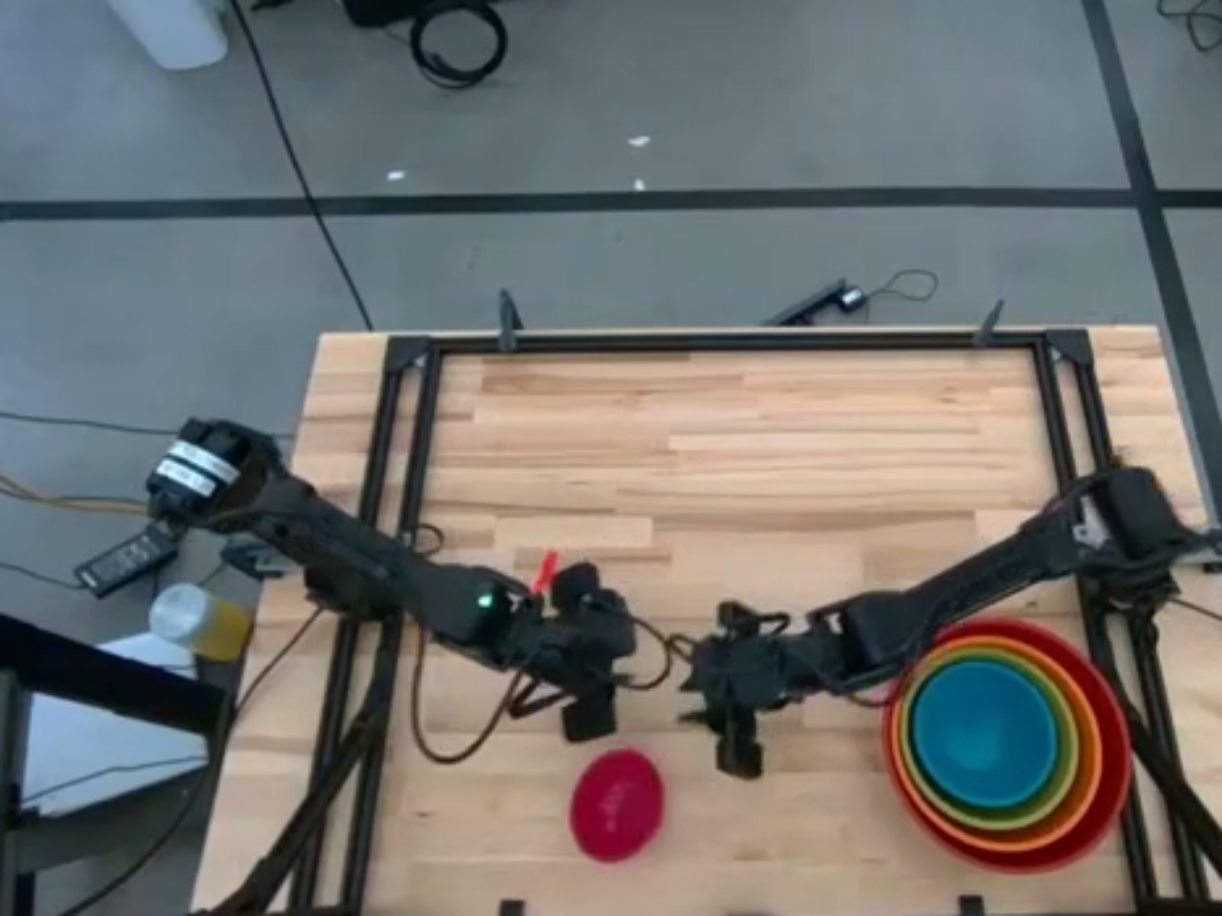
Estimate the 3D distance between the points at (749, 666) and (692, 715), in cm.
17.0
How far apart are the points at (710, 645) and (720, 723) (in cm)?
9.1
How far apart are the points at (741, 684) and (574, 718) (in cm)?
22.0
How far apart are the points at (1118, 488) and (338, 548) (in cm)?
65.0
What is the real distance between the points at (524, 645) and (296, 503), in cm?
22.8
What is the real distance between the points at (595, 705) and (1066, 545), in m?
0.483
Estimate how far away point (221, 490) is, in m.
0.690
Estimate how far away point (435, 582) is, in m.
0.736
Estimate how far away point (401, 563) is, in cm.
72.2
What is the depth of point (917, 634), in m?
0.736
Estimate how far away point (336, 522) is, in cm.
69.2
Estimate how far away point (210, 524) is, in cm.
66.8
